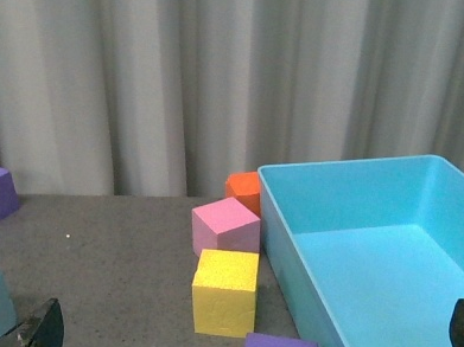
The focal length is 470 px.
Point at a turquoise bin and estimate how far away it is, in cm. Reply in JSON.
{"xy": [377, 242], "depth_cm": 60.5}
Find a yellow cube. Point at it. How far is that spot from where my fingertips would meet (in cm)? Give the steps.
Where the fingertips would meet: pixel (245, 312), depth ≈ 10.0 cm
Yellow cube: pixel (224, 286), depth ≈ 43.0 cm
Ahead = object depth - fingertip depth = 43.0 - 10.0 = 33.0 cm
Right of the fingertips ≈ 0.7 cm
Down from the fingertips ≈ 5.0 cm
Distance = √(ahead² + right² + down²) = √(33.0² + 0.7² + 5.0²) = 33.4 cm
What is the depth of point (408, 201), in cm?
62.4
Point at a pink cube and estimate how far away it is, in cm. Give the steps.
Location: (224, 224)
Opposite edges: (193, 227), (260, 224)
Size in the image = √((260 - 193)² + (227 - 224)²) = 67 px
Actual size ≈ 7.9 cm
Depth = focal length · actual size / size in the image = 470 · 7.9 / 67 = 55.4 cm
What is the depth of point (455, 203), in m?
0.56
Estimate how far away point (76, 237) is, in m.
0.62
